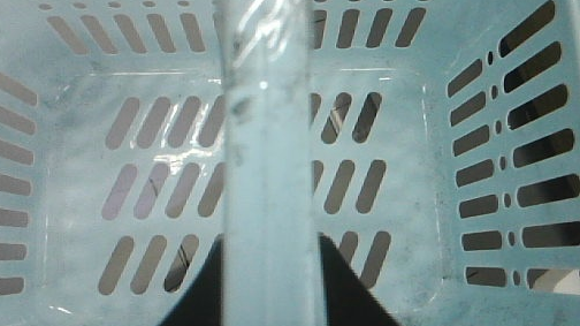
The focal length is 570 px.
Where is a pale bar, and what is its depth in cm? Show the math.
Position in the image: (269, 229)
Endpoints: (225, 160), (310, 157)
Size in pixels = sqrt((310 - 225)**2 + (160 - 157)**2) = 85 px
Physical size ~ 1.3 cm
Distance = focal length * physical size / size in pixels = 570 * 1.3 / 85 = 8.7 cm
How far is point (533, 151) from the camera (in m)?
0.24
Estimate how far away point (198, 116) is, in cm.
34.8
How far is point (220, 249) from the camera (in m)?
0.10
